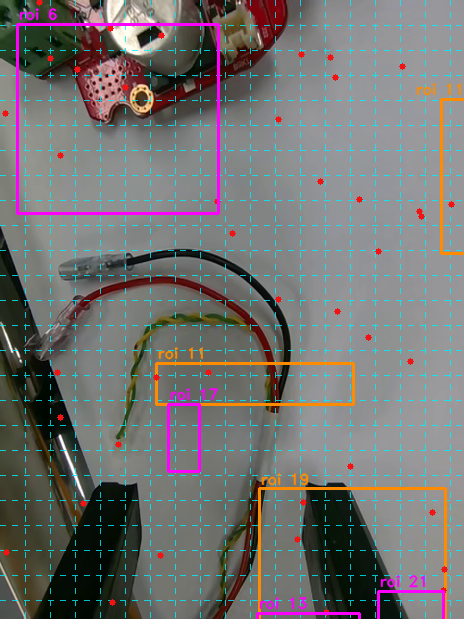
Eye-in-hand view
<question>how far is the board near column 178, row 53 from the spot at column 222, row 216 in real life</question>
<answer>0.038 m.</answer>
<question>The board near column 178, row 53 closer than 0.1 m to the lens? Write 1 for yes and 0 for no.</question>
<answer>1</answer>
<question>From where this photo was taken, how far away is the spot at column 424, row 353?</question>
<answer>0.109 m.</answer>
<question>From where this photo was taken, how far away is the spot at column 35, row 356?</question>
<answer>0.116 m.</answer>
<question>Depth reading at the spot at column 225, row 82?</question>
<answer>0.093 m.</answer>
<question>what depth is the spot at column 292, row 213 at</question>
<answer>0.101 m.</answer>
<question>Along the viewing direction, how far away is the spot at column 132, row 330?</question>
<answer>0.114 m.</answer>
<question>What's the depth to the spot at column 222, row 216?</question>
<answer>0.102 m.</answer>
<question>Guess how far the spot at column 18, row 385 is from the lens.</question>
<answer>0.114 m.</answer>
